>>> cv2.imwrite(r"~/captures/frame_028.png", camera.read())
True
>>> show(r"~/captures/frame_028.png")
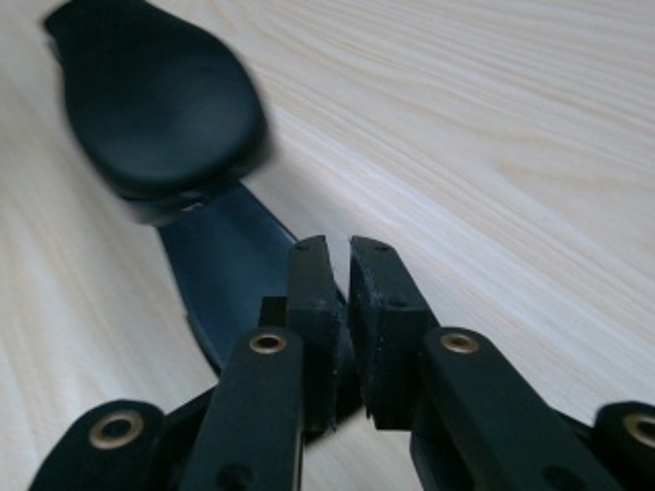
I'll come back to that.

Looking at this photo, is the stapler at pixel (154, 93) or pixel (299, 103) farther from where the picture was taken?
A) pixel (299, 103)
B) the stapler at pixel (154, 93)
A) pixel (299, 103)
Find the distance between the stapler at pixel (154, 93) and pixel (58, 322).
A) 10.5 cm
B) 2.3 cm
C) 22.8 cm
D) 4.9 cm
A) 10.5 cm
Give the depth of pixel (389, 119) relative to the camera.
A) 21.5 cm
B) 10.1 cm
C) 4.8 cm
A) 21.5 cm
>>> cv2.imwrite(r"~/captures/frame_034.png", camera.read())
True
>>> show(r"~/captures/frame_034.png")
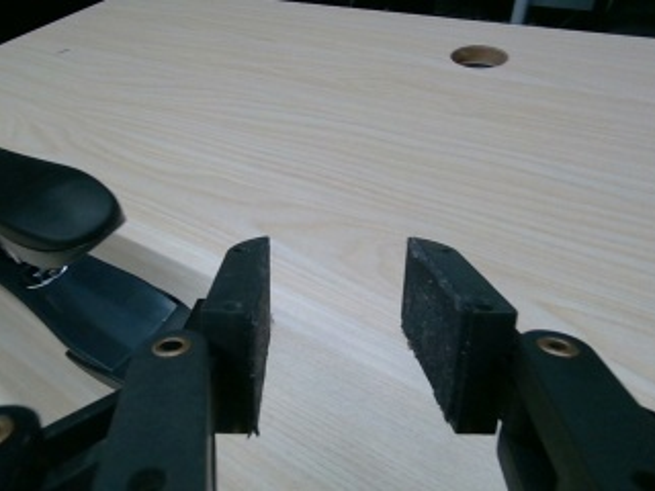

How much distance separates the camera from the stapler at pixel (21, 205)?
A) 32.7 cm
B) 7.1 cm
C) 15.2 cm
C) 15.2 cm
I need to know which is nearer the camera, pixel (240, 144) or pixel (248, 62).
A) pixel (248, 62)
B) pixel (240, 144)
B) pixel (240, 144)
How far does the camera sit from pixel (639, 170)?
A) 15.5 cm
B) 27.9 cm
B) 27.9 cm
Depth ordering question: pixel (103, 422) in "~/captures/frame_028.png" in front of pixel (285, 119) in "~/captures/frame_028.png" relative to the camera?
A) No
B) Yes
B) Yes
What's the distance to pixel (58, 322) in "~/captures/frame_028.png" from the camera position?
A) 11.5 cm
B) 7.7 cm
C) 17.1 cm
C) 17.1 cm
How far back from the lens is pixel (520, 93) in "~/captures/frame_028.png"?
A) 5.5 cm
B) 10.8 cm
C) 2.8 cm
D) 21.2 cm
D) 21.2 cm
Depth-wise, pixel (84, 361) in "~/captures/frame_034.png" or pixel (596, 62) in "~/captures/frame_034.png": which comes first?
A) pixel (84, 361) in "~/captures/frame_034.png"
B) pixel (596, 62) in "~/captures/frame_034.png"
A) pixel (84, 361) in "~/captures/frame_034.png"
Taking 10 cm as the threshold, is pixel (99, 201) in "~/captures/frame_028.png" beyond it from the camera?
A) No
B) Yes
B) Yes
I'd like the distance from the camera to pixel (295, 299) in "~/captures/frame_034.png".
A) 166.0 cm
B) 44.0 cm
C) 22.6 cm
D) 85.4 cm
C) 22.6 cm
